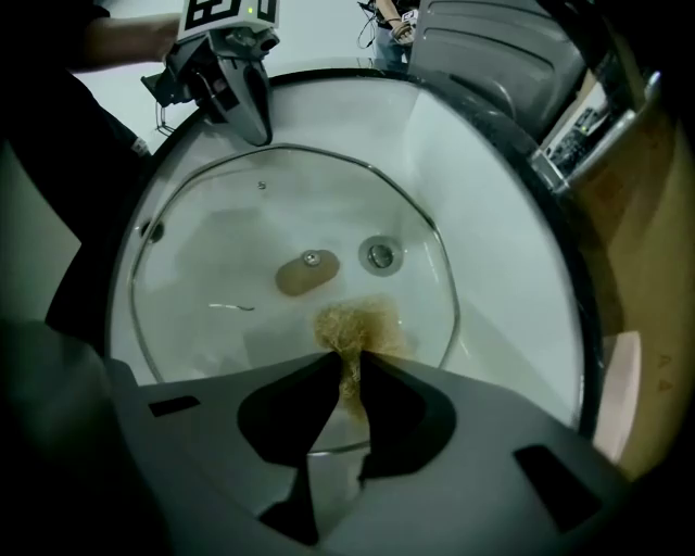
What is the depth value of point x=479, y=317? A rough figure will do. 14 centimetres
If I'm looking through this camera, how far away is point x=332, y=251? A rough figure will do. 20 centimetres
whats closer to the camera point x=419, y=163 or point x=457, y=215 point x=457, y=215
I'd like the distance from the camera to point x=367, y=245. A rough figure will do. 22 centimetres
